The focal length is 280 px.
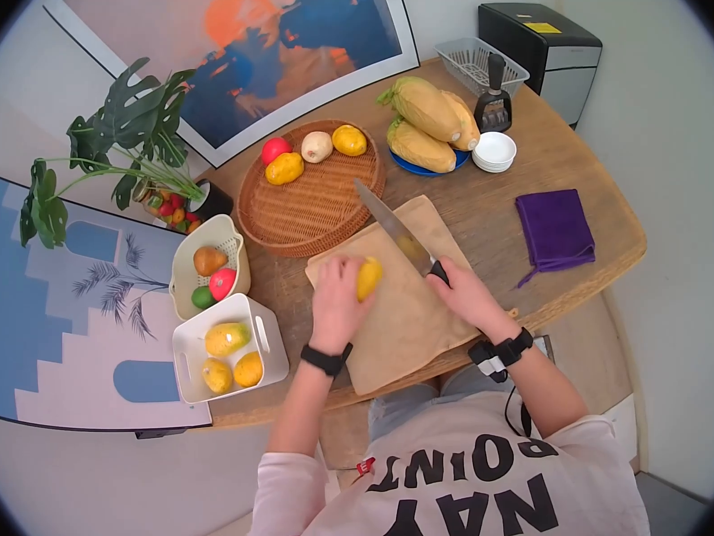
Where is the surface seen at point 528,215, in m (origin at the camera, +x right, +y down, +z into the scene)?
(0.318, -0.098, 0.436)

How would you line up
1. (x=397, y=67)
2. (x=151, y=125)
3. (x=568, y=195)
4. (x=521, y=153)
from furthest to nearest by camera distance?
(x=397, y=67) → (x=521, y=153) → (x=568, y=195) → (x=151, y=125)

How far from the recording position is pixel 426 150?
464 mm

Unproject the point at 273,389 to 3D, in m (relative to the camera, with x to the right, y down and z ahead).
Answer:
(-0.167, 0.241, 0.494)

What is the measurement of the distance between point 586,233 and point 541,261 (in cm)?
11.4

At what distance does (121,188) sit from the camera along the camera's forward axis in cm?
48.6

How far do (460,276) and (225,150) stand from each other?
2.484 ft

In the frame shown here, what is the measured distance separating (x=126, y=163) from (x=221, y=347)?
1.713 ft

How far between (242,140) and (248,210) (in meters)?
0.279

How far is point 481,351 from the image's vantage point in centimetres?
35.8

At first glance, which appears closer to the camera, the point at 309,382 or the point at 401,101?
the point at 309,382

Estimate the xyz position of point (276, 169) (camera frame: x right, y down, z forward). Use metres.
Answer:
(-0.181, -0.221, 0.575)

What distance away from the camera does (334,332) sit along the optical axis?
0.374 meters

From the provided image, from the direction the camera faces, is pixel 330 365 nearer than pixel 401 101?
Yes

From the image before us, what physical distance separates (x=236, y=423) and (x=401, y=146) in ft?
2.178

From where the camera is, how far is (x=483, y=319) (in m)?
0.346

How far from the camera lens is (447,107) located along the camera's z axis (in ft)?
1.312

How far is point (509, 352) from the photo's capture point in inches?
12.42

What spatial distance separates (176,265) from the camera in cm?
56.2

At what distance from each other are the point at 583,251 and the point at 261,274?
0.658 metres

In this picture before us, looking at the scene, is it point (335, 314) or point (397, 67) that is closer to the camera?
point (335, 314)

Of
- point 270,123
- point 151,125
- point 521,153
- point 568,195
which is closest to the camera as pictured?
point 151,125

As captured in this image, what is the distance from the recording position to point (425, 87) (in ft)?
1.320
